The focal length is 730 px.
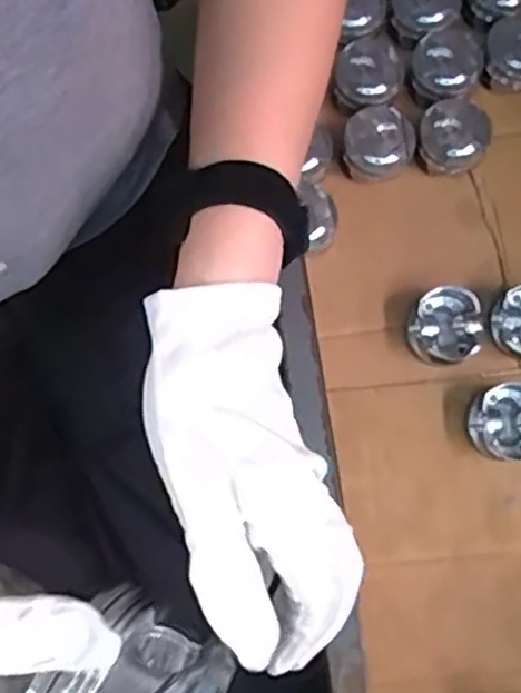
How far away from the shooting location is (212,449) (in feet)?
0.892

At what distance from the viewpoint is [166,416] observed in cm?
27.5

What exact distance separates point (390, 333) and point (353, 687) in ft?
1.806

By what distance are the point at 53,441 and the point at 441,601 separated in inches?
22.76

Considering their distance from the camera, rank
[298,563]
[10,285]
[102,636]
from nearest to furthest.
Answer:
[102,636]
[298,563]
[10,285]

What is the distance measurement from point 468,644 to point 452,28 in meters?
0.730

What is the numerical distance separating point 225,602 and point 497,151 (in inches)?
35.16

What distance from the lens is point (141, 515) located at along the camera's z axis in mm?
466

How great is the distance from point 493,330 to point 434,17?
39.0 centimetres

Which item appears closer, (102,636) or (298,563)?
(102,636)

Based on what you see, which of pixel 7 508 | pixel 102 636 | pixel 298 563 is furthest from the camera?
pixel 7 508

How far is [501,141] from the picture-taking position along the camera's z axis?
3.333 ft

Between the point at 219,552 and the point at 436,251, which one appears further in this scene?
the point at 436,251

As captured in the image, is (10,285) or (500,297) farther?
(500,297)

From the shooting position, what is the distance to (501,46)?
86.8 cm

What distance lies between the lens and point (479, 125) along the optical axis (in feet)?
2.852

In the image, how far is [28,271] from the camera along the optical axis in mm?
344

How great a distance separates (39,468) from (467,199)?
636 mm

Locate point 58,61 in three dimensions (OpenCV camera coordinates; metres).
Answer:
(-0.065, -0.091, 0.230)

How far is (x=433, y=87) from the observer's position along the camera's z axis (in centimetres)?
87.9

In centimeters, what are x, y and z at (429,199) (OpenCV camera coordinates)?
(20.7, -18.2, 89.9)

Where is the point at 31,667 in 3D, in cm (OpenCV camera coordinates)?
(-8.0, 11.2, 26.1)

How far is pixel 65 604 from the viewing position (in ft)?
0.862
